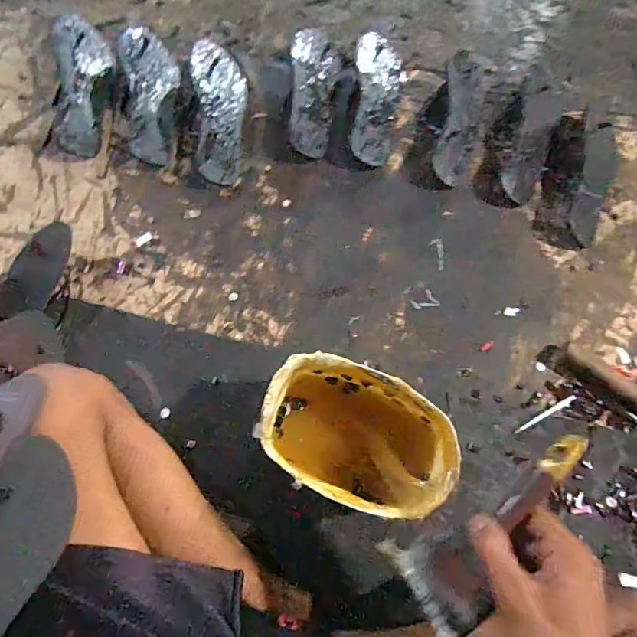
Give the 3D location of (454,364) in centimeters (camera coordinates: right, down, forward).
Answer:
(18.5, 6.2, 60.6)

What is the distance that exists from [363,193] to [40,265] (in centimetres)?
48.1

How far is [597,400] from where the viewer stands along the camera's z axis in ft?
1.89

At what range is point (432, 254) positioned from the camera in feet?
2.14

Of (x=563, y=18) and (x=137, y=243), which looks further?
(x=563, y=18)

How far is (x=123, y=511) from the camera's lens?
44.9 cm

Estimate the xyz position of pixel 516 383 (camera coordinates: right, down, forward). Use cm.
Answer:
(26.4, 8.7, 59.3)

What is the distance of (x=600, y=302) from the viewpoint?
630 millimetres

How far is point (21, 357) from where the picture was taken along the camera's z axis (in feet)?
1.73

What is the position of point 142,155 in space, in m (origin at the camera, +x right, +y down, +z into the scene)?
(-0.273, -0.253, 0.691)

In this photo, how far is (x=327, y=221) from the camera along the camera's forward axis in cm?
67.4

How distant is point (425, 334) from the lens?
2.028 feet

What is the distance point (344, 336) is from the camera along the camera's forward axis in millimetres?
611

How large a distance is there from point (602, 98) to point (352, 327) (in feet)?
1.85

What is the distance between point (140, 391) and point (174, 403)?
0.145 ft

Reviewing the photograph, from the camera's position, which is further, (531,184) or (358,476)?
(531,184)

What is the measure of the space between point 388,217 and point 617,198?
0.35 m

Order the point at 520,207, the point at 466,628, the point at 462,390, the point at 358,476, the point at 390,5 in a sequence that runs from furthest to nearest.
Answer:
the point at 390,5, the point at 520,207, the point at 462,390, the point at 358,476, the point at 466,628

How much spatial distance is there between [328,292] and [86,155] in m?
0.44

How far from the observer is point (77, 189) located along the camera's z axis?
0.68 meters

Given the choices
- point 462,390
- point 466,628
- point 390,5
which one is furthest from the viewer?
point 390,5

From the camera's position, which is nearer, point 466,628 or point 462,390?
point 466,628

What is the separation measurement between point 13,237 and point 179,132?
0.971 ft
